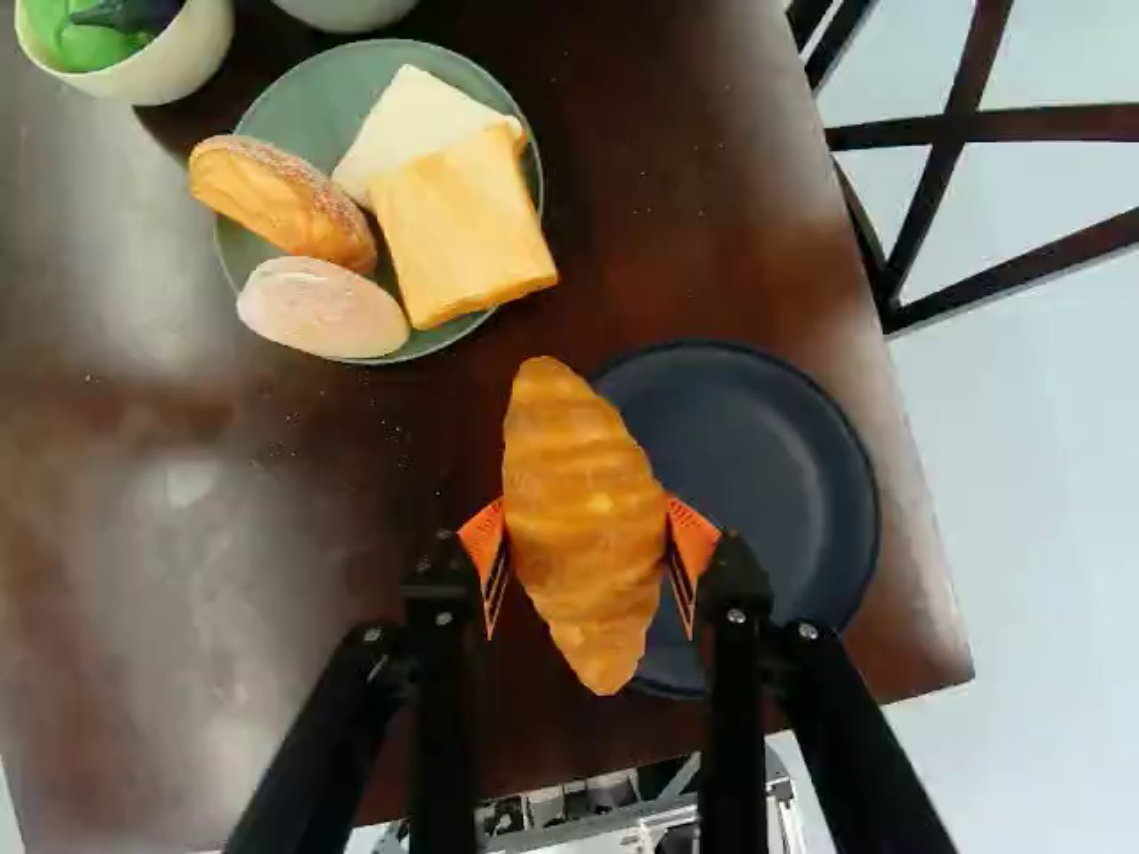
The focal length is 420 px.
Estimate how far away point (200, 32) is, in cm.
30.1
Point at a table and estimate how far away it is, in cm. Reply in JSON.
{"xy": [123, 572], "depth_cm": 33.2}
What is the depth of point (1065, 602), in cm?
101.9
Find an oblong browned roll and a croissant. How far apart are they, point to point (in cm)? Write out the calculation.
Oblong browned roll: at (282, 201), depth ≈ 27.9 cm
Croissant: at (582, 515), depth ≈ 15.3 cm
Offset in the image plane ≈ 27.5 cm
Depth offset = 27.9 − 15.3 = 12.6 cm
Distance = √(offset in the image plane² + depth offset²) = √(27.5² + 12.6²) = 30.2 cm
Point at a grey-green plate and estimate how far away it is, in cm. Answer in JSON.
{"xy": [287, 120], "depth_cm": 33.1}
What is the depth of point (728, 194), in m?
0.335
